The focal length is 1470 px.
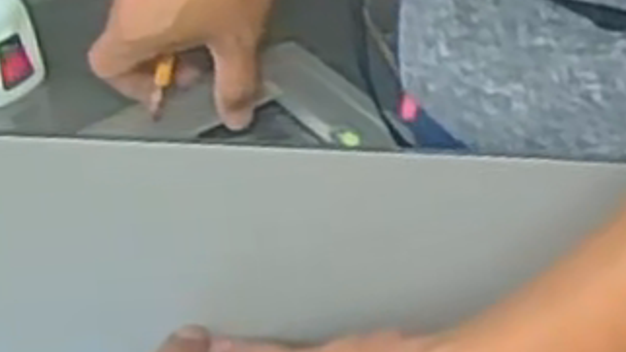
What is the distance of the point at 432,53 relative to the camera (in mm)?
611

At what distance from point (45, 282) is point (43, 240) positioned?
2.3 cm

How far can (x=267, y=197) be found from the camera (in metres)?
0.55

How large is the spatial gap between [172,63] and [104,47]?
0.04 meters

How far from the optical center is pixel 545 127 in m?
0.56

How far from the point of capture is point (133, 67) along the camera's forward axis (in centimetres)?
76.8

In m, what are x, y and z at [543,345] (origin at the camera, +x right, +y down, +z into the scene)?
(0.073, 0.054, 0.463)

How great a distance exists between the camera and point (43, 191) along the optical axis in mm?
556

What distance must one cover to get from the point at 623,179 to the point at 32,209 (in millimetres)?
221

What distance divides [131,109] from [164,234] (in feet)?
0.79

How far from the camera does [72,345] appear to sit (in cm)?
60.5

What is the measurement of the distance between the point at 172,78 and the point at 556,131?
0.28 metres

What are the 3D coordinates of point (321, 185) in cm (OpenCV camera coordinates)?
(0.3, 0.4, 54.0)

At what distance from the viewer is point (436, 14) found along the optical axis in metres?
0.61

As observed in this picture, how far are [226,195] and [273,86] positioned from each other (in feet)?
0.85

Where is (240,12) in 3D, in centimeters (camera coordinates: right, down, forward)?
(-3.5, -8.0, 72.5)

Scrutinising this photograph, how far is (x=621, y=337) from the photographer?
17.47 inches

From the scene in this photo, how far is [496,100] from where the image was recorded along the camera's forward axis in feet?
1.90
